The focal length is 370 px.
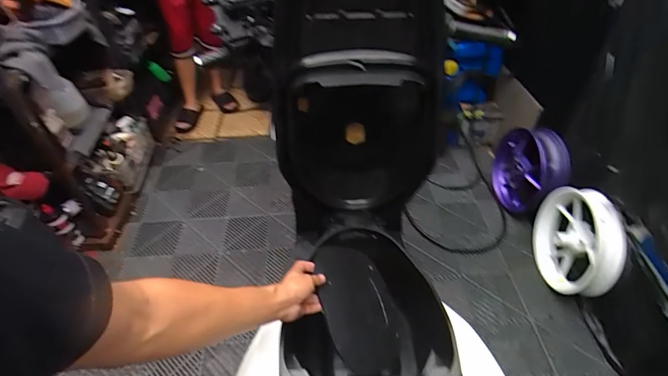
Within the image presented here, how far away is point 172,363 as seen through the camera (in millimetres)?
1361

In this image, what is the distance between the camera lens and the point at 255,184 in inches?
77.65

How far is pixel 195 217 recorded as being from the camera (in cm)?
183.8

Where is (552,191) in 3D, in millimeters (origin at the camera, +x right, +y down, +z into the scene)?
(899, 15, 1522)

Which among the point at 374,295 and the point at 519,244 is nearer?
the point at 374,295

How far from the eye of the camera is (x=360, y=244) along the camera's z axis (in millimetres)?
894

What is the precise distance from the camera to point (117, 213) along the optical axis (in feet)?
5.650

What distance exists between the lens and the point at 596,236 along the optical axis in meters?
1.306

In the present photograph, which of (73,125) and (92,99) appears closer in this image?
(73,125)

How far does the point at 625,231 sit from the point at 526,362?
0.559 m

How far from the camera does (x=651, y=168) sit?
3.664 ft

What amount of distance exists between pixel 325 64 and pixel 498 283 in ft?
4.152

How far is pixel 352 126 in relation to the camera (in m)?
0.765

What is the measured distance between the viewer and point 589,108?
1.340 metres

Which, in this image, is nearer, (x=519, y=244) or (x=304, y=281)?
(x=304, y=281)

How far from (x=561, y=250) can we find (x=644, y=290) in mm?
333

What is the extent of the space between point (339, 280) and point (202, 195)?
1.351 m

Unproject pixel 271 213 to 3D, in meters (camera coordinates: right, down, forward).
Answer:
(-0.308, 0.124, 1.831)

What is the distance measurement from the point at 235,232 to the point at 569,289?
1410 mm

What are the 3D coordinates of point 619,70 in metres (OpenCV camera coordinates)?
(0.904, -0.373, 1.171)

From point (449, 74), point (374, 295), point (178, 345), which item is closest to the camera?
point (178, 345)

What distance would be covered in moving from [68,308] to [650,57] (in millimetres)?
1408

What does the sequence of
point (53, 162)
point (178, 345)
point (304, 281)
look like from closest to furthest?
point (178, 345)
point (304, 281)
point (53, 162)
